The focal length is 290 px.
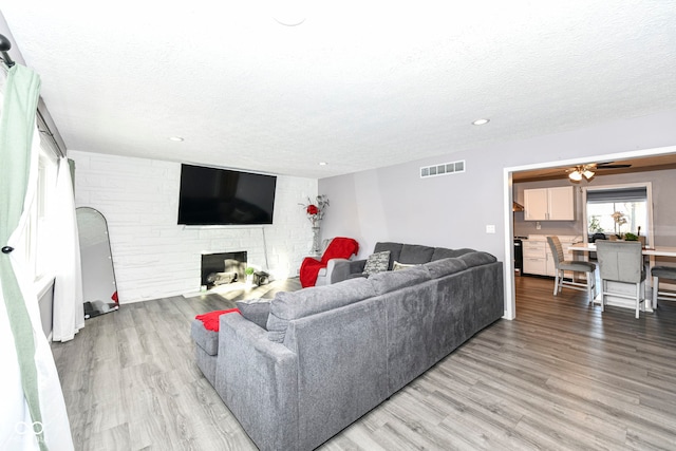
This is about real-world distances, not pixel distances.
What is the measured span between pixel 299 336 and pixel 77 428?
5.42ft

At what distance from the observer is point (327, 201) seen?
650 cm

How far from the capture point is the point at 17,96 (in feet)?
4.21

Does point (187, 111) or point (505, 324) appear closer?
point (187, 111)

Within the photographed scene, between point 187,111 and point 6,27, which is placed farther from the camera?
point 187,111

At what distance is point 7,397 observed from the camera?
1.15 meters

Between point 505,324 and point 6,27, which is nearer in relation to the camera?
point 6,27

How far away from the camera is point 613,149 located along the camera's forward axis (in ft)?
9.98

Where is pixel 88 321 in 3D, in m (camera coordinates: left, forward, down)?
(3.27, 3.73, 1.26)

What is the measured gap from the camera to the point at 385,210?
532 cm

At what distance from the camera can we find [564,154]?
11.0 ft

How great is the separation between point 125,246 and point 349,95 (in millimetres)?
4243

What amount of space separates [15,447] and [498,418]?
8.32ft

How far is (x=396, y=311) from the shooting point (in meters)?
2.14

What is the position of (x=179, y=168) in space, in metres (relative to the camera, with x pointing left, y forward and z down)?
(2.73, 4.90, -0.98)

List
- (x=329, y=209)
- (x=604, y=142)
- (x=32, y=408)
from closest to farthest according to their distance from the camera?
(x=32, y=408) < (x=604, y=142) < (x=329, y=209)

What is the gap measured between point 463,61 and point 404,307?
1.76 meters

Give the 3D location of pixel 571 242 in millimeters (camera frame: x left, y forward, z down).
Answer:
(-4958, 6047, 358)

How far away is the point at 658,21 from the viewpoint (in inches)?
58.7

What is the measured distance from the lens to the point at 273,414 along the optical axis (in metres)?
1.49

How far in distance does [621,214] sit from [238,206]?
24.1 ft

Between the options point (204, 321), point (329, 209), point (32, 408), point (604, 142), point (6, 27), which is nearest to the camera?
point (32, 408)

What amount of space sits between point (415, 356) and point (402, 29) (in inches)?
90.1
